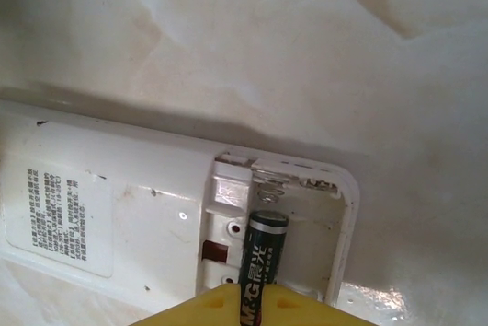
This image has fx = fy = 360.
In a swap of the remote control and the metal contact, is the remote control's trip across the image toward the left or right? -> Right
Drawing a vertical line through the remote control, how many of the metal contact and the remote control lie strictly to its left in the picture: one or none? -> None
